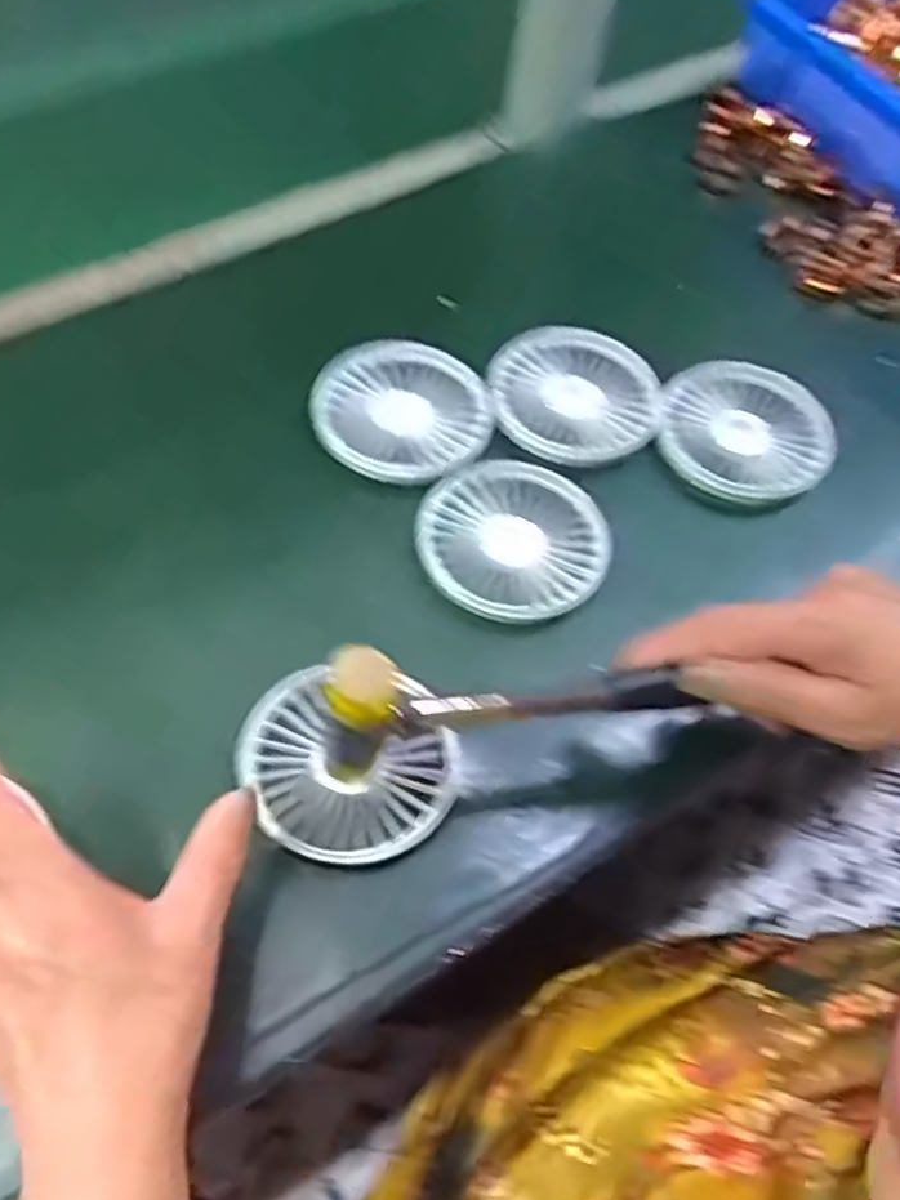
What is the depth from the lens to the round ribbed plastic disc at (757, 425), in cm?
46.7
